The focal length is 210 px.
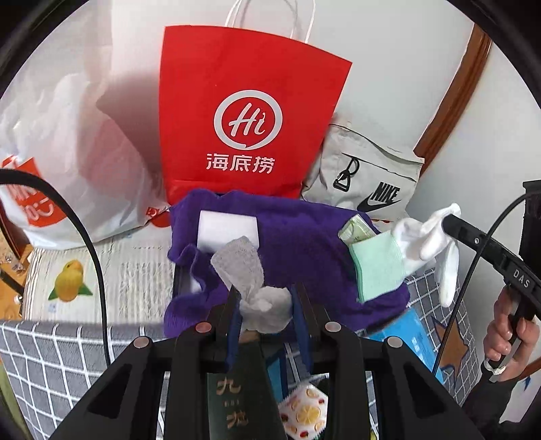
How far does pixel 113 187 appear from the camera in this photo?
19.0 centimetres

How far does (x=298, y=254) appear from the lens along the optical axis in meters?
0.312

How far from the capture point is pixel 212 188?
30.3cm

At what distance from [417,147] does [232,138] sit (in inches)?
24.91

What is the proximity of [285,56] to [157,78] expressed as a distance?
19.9 centimetres

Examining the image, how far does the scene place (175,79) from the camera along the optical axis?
16.3 centimetres

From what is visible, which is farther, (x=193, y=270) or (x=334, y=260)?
(x=334, y=260)

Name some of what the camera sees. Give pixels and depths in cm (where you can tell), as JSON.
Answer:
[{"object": "fuzzy purple cloth", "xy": [304, 244], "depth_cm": 32.7}, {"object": "stiff red paper bag", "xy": [250, 112], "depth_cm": 21.6}, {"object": "smooth white block", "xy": [228, 230], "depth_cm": 26.4}, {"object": "crinkled plastic bag", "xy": [61, 142]}, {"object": "grey knitted sock", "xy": [250, 281], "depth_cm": 11.9}, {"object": "mint green sock", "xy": [375, 267]}]

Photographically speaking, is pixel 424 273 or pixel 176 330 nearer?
pixel 176 330

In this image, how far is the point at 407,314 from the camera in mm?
228

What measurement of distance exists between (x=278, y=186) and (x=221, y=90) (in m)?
0.174

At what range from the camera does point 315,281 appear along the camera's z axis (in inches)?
11.35

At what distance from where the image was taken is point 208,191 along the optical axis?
29.6 cm

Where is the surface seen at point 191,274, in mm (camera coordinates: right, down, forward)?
(-79, 42, 206)

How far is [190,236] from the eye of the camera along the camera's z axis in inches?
9.65

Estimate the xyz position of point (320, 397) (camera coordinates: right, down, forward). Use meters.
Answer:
(0.060, 0.180, 0.173)

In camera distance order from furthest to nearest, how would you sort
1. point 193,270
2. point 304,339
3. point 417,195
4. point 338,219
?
point 417,195, point 338,219, point 193,270, point 304,339

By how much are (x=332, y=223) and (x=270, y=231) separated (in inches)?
4.76
